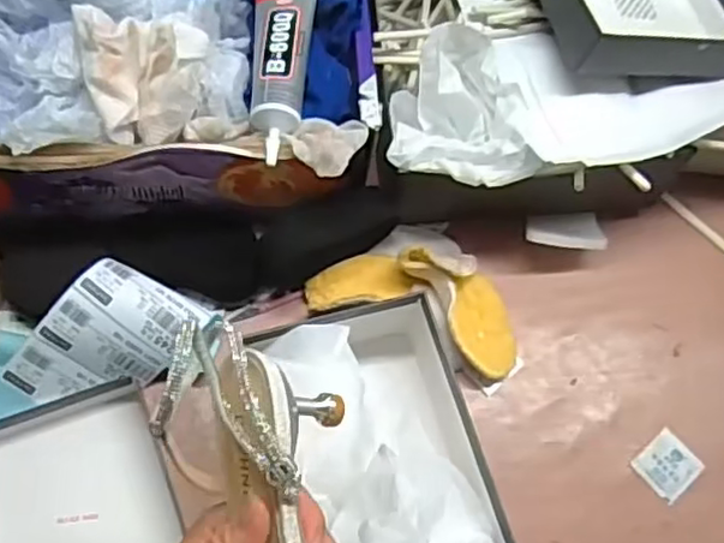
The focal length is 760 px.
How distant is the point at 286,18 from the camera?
1.982 feet

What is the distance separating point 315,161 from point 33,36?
25.2 cm

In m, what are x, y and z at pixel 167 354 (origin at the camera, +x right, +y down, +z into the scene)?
(-0.157, 0.067, 0.605)

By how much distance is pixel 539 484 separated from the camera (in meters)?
0.638

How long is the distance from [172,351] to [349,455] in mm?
169

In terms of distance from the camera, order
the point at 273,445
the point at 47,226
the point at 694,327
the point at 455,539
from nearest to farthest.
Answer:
the point at 273,445, the point at 455,539, the point at 47,226, the point at 694,327

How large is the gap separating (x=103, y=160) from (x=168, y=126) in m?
0.054

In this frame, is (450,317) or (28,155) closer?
(28,155)

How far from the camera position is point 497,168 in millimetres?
608

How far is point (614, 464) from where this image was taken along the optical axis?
64.9 centimetres

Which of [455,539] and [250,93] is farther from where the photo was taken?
[250,93]

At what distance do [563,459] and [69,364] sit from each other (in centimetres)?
41.9

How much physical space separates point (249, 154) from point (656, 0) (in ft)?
1.278

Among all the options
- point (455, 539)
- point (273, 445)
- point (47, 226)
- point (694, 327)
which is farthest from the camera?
point (694, 327)

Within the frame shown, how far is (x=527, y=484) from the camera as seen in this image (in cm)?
63.7

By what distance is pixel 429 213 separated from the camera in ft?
2.289

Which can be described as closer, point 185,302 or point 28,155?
point 28,155

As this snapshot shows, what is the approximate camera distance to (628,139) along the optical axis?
629 millimetres

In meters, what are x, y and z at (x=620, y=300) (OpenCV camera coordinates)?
(0.235, 0.027, 0.711)

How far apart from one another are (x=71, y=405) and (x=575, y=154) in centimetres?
44.9

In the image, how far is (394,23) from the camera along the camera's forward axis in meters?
0.761

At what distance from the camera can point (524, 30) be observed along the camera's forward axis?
0.661m

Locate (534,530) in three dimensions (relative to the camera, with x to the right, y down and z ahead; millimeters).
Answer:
(140, 211, 623)
